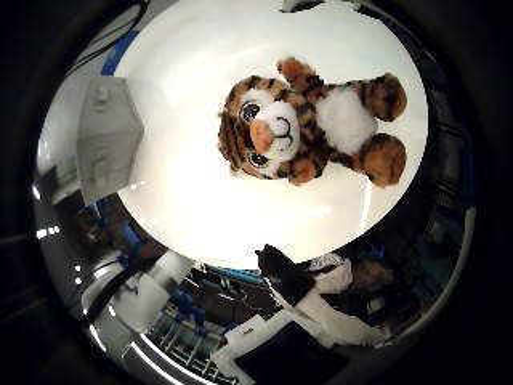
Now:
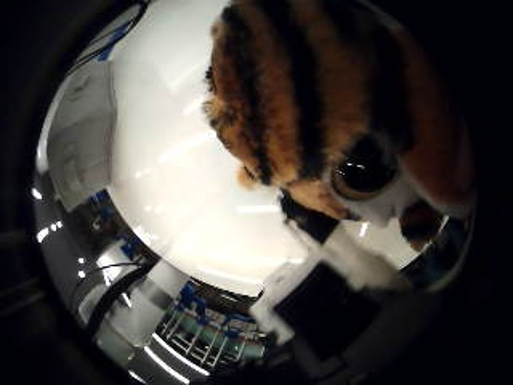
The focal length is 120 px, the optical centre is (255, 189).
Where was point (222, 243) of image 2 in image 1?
[222, 214]
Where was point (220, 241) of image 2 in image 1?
[221, 213]
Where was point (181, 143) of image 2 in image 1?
[203, 158]
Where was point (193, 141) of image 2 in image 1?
[209, 158]
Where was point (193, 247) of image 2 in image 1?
[201, 224]
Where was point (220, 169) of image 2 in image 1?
[223, 170]
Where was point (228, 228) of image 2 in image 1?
[226, 203]
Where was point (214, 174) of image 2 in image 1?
[220, 173]
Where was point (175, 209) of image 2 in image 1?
[194, 196]
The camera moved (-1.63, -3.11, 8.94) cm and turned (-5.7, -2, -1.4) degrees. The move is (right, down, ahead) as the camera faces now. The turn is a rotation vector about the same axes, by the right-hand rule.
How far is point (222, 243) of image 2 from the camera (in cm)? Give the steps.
Same point in image 1: (222, 214)
Lens distortion: small
Corrected for the turn = (222, 214) rotated by (5.7, 2, 1.4) degrees = (226, 201)
Parallax in y = 201 - 243 = -42 px
Pixels from centre = 201 - 189 = 12 px
Depth = (focal length * move down - pixels from centre * move ahead) / parallax = (120 * (-3.11) - 12 * 8.94) / (-42) = (-373.2 - 107.28) / (-42) = -480.48 / (-42) = 11.4 cm
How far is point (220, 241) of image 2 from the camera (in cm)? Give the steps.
Same point in image 1: (221, 213)
Lens distortion: small
Corrected for the turn = (221, 213) rotated by (5.7, 2, 1.4) degrees = (226, 200)
Parallax in y = 200 - 241 = -41 px
Pixels from centre = 200 - 189 = 11 px
Depth = (focal length * move down - pixels from centre * move ahead) / parallax = (120 * (-3.11) - 11 * 8.94) / (-41) = (-373.2 - 98.34) / (-41) = -471.54 / (-41) = 11.5 cm
